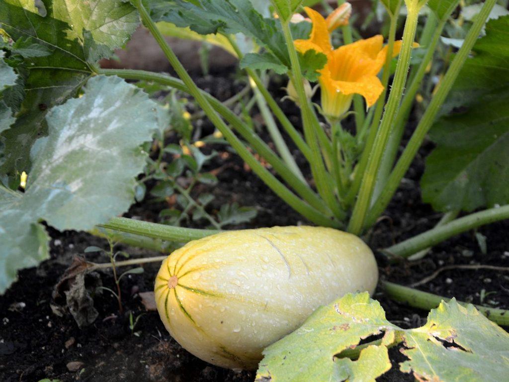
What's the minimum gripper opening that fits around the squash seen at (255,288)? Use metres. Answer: About 0.110m.
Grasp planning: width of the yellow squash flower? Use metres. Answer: About 0.117m.
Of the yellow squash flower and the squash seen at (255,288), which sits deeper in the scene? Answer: The yellow squash flower.
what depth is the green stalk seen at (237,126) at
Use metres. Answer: About 1.046m.
